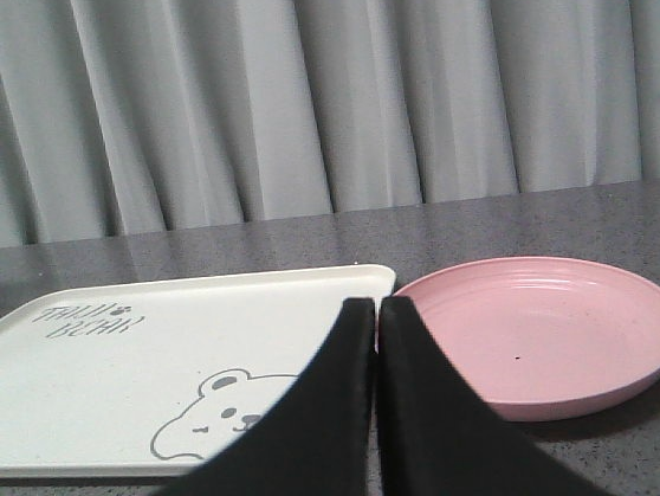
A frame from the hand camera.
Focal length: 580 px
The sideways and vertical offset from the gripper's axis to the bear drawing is 9.1cm left and 19.2cm down.
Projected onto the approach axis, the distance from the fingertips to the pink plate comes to 23.1cm.
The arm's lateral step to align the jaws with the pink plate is 12.0cm right.
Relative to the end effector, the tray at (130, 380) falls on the left.
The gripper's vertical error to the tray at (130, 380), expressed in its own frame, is 21.0cm down.
